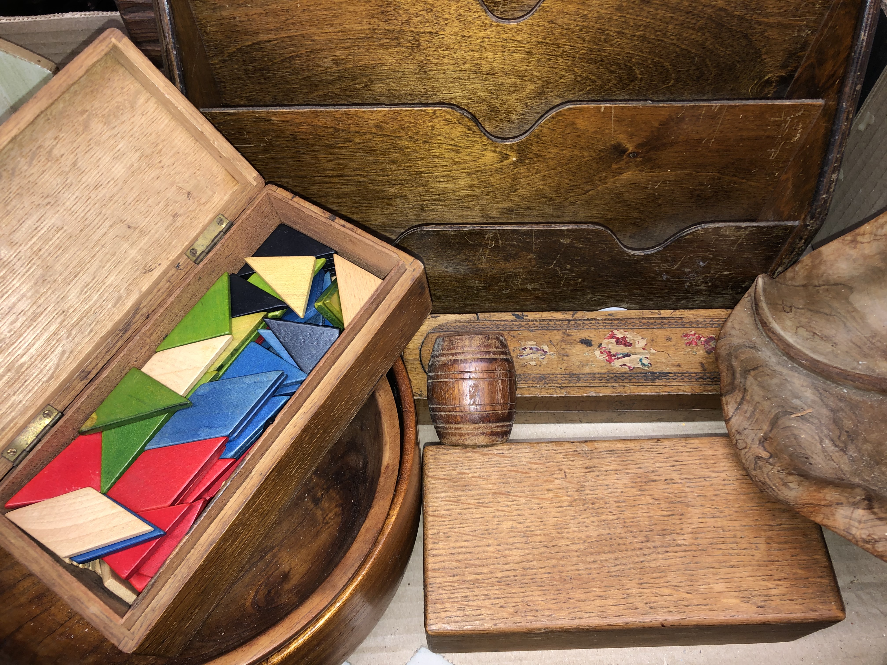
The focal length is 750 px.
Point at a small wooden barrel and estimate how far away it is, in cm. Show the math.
Location: (472, 389)
Opposite edges: (469, 335), (475, 445)
Span in the image = √((475 − 469)² + (445 − 335)²) = 110 px
Real span ≈ 5.6 cm
Depth = focal length × real span / span in the image = 750 × 5.6 / 110 = 38.2 cm
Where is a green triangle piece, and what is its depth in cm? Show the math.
Location: (134, 402)
Opposite edges: (80, 428), (174, 390)
Span in the image = √((174 − 80)² + (428 − 390)²) = 101 px
Real span ≈ 4.6 cm
Depth = focal length × real span / span in the image = 750 × 4.6 / 101 = 34.2 cm
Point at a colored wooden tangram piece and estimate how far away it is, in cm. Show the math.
Location: (79, 522)
Opposite edges: (6, 517), (152, 526)
Span in the image = √((152 − 6)² + (526 − 517)²) = 146 px
Real span ≈ 6.0 cm
Depth = focal length × real span / span in the image = 750 × 6.0 / 146 = 30.8 cm
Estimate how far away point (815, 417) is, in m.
0.356
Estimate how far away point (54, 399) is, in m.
0.321
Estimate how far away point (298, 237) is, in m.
0.375
